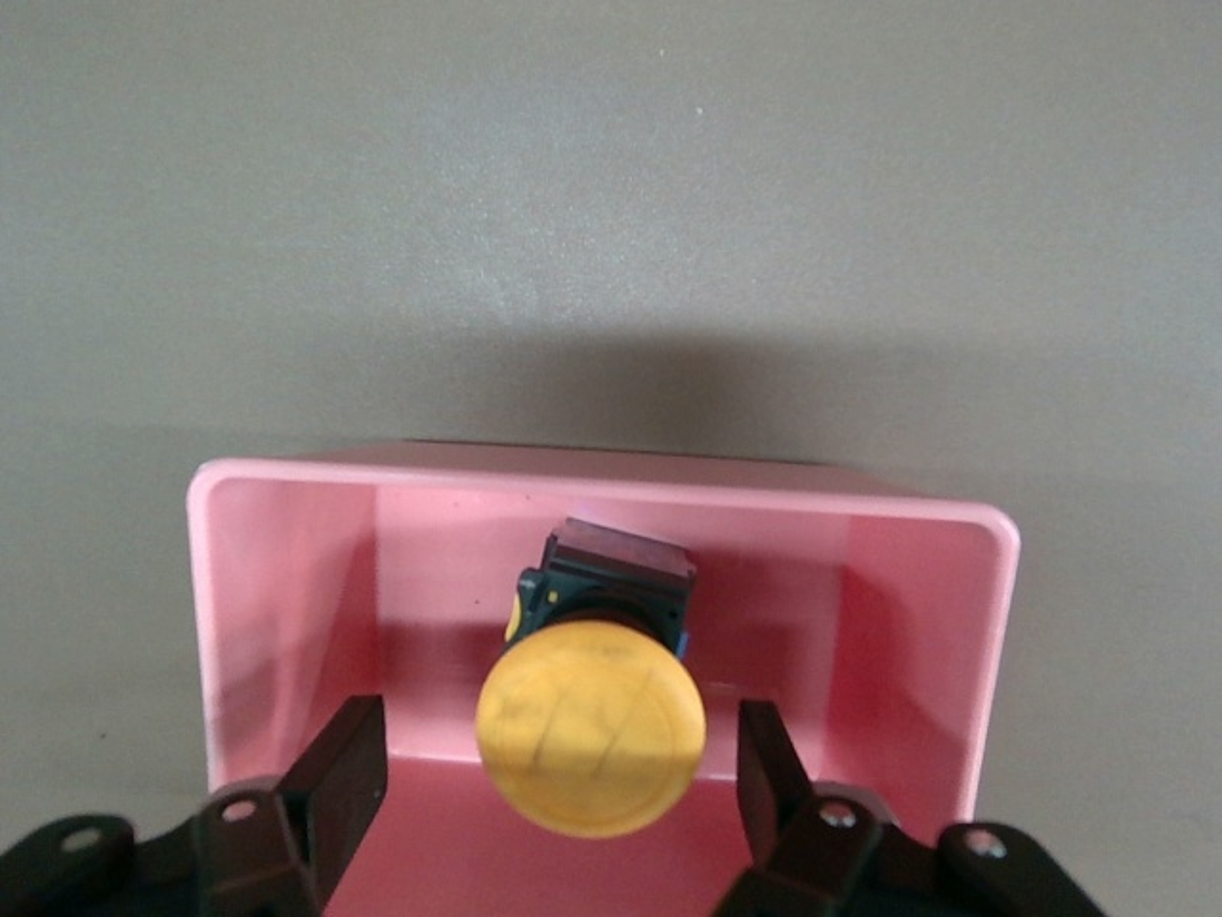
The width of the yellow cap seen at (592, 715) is 3.8cm.
